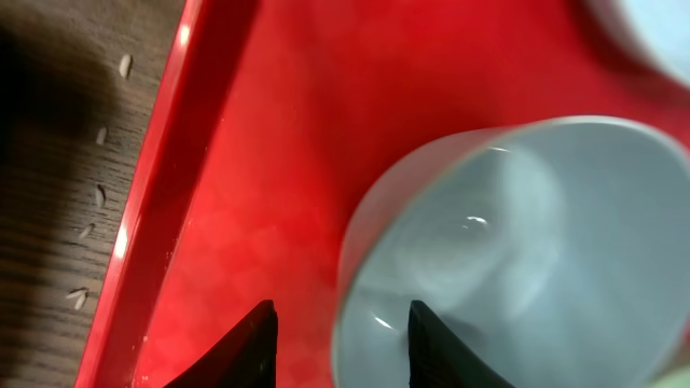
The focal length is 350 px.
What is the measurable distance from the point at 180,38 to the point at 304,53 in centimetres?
3.5

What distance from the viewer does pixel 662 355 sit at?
0.388 ft

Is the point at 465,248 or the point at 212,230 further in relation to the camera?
the point at 465,248

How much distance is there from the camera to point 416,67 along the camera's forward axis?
0.116 metres

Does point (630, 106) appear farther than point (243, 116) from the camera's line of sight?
Yes

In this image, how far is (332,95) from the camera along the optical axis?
114mm

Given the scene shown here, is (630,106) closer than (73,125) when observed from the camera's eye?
No

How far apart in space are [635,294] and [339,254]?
0.354 ft

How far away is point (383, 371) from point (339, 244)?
5.5cm

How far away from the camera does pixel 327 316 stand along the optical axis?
0.470 ft

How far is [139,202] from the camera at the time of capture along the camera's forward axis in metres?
0.098

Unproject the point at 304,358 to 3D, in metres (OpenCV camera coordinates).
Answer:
(-0.018, 0.070, 0.148)

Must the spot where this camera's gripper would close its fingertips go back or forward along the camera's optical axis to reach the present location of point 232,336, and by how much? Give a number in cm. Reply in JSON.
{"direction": "back", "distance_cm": 2.4}

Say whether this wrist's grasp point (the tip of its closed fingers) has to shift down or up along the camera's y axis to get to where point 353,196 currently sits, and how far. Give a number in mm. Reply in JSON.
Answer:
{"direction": "up", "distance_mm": 33}

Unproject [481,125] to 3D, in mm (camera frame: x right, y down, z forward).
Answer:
(50, -26, 128)

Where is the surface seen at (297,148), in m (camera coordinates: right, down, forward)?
(-0.016, -0.016, 0.117)

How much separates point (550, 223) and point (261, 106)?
11.9 centimetres

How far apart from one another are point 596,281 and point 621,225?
0.081 feet

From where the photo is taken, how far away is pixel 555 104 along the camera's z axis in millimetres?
131

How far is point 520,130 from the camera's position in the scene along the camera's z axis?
12.4 centimetres

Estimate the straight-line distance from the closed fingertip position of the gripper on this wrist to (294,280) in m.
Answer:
0.043

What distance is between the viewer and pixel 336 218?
12.9 cm

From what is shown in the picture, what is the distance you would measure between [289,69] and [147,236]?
6.7cm

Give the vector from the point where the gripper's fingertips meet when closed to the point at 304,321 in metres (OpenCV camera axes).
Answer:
(-0.016, 0.018, 0.047)

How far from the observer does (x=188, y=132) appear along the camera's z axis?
10.2 cm
